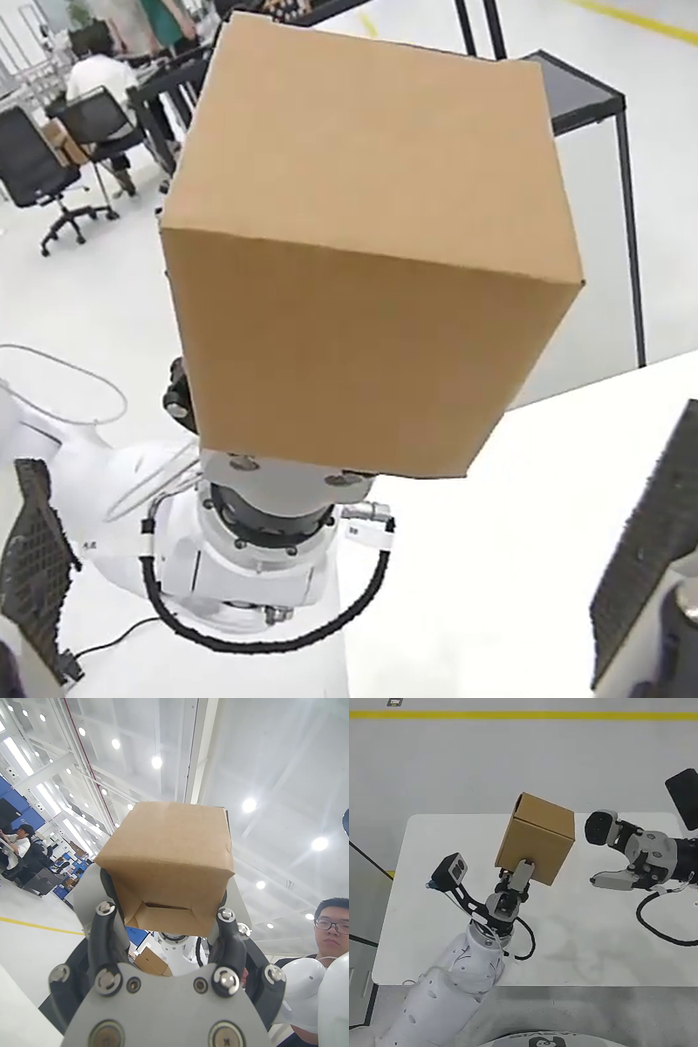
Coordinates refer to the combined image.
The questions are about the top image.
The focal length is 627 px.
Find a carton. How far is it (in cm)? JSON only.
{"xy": [361, 275], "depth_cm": 12.0}
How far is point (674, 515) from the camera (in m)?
0.09
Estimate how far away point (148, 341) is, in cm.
277.1
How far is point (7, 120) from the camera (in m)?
3.60
